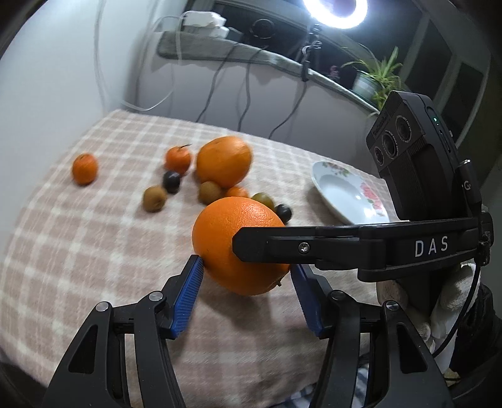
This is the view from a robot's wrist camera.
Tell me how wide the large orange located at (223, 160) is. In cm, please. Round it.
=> about 7 cm
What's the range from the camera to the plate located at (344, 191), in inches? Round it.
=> about 14 in
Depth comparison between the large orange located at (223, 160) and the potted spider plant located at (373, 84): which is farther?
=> the potted spider plant
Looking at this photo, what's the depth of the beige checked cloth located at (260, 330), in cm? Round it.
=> about 14 cm
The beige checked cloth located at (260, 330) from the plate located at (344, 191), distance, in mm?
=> about 306 mm
